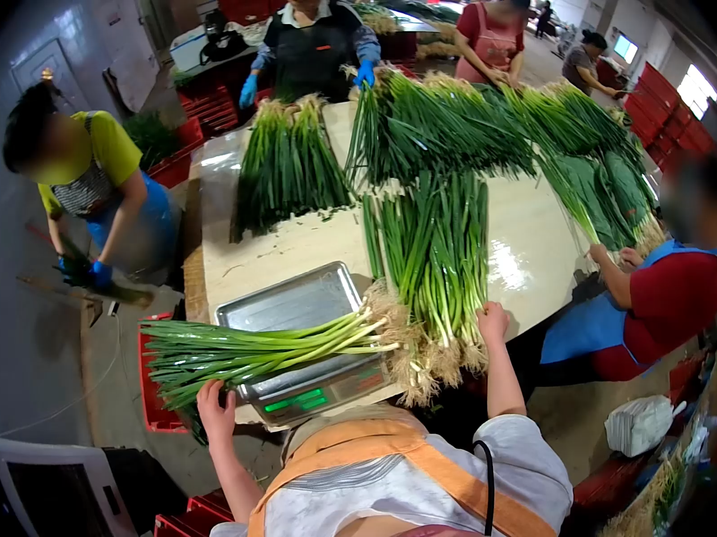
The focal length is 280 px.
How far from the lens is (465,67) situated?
1290mm

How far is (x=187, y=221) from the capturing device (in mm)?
876

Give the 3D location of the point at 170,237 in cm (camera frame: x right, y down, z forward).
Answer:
(-70.8, -11.5, 86.3)

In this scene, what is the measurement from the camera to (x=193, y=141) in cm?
177.4

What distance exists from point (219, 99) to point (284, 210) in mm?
2105

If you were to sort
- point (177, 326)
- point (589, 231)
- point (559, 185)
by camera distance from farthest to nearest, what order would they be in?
1. point (559, 185)
2. point (589, 231)
3. point (177, 326)

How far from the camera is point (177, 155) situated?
179.5 cm

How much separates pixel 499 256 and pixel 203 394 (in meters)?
0.92

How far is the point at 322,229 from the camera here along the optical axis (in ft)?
2.81

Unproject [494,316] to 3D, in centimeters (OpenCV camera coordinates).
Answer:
(32.5, 11.6, 60.0)

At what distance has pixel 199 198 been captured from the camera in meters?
0.91

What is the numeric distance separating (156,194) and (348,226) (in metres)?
0.69

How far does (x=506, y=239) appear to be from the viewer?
0.86 meters

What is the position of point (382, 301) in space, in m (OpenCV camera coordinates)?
(0.050, 0.069, 0.574)

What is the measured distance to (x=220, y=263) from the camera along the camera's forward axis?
31.40 inches

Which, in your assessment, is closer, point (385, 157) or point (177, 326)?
point (177, 326)

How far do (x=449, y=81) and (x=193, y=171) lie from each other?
131.8cm

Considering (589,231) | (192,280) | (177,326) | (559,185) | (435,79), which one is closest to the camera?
(177,326)

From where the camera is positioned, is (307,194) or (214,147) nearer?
(307,194)

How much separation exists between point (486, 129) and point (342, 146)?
2.040ft

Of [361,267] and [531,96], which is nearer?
[361,267]

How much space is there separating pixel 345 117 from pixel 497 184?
0.71 m

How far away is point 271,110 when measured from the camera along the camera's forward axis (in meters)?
1.08
